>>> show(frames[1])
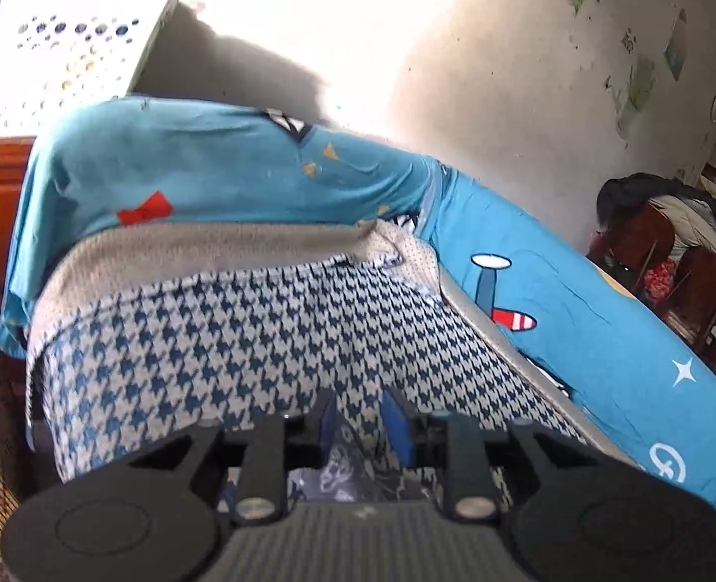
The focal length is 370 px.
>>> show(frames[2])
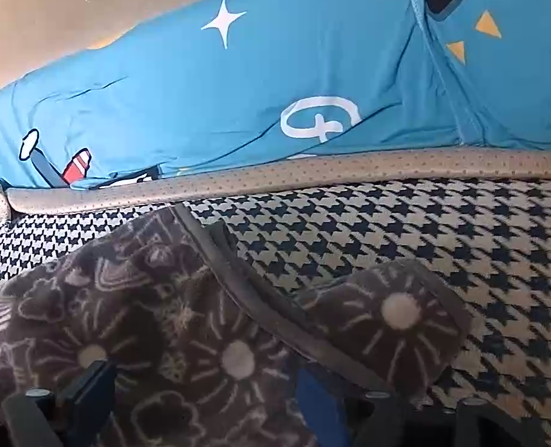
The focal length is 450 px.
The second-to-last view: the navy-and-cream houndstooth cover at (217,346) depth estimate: 30.9 centimeters
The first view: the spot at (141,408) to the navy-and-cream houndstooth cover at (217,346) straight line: 9.3 centimeters
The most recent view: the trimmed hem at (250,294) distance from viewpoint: 20.8 centimeters
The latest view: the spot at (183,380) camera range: 20.0 centimeters
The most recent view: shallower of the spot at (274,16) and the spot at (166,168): the spot at (274,16)
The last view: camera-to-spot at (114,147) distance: 51.4 centimeters
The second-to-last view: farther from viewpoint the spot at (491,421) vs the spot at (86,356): the spot at (491,421)
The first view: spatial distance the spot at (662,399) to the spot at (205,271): 61.6 centimeters
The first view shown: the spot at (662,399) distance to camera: 37.7 centimeters
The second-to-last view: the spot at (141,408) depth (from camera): 23.3 centimeters
